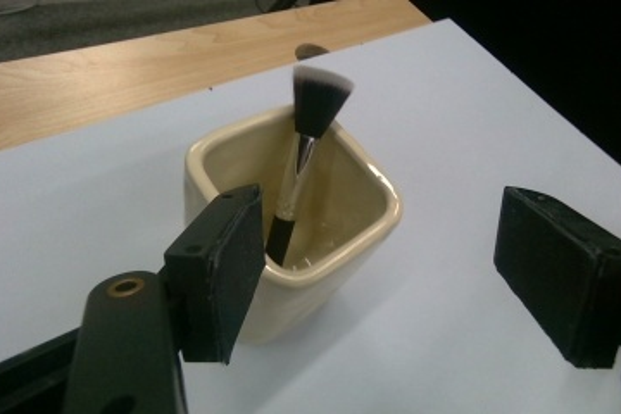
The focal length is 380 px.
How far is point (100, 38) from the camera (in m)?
1.23
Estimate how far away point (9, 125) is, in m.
0.27
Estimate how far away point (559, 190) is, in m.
0.41
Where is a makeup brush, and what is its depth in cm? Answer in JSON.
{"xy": [321, 88], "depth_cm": 17.8}
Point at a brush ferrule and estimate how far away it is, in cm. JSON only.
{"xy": [301, 152], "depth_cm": 18.4}
